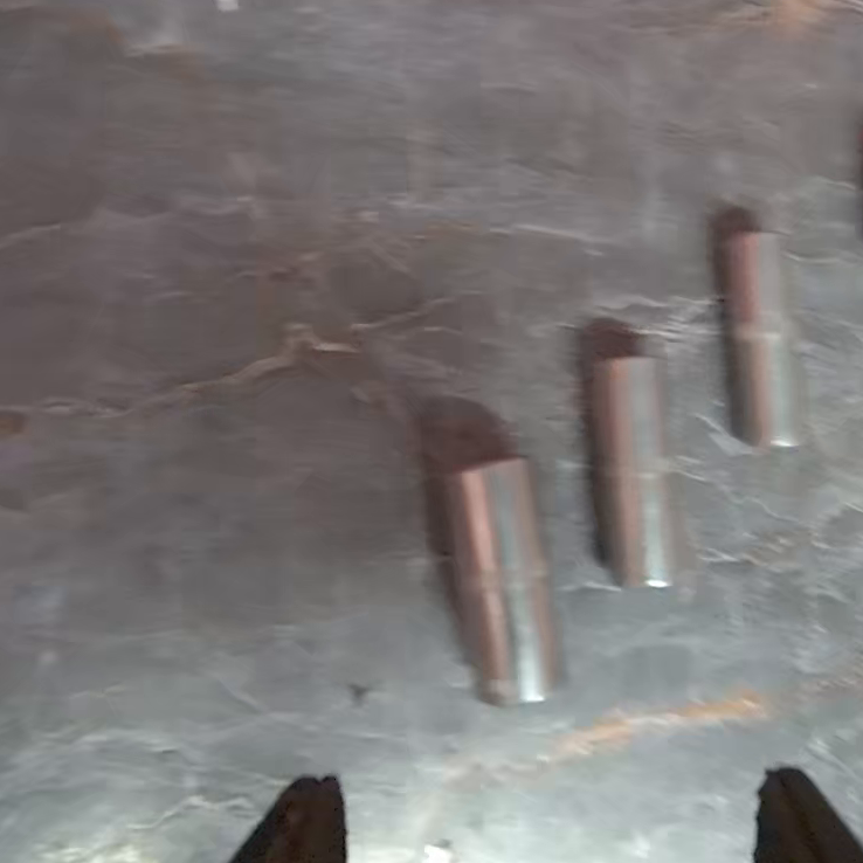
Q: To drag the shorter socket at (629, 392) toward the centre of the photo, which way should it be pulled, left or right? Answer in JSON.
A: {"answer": "left"}
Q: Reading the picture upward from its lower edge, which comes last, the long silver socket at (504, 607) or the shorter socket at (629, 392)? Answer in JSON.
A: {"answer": "the shorter socket"}
